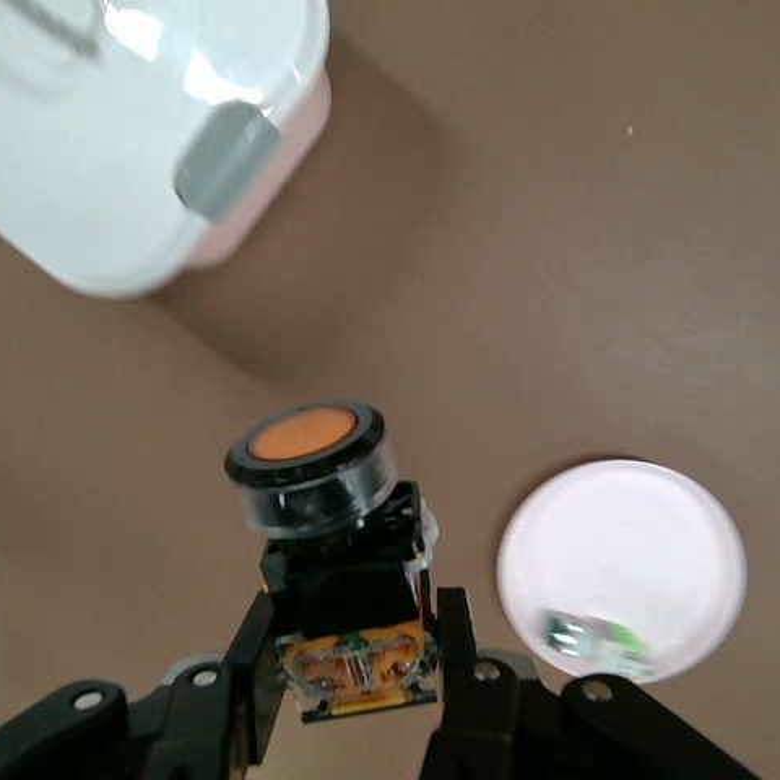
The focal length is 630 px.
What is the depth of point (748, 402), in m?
0.482
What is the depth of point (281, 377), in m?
0.519
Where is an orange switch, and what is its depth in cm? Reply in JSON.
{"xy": [314, 472], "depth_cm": 12.3}
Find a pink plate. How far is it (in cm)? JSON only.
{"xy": [619, 563], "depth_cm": 50.5}
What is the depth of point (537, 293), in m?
0.489
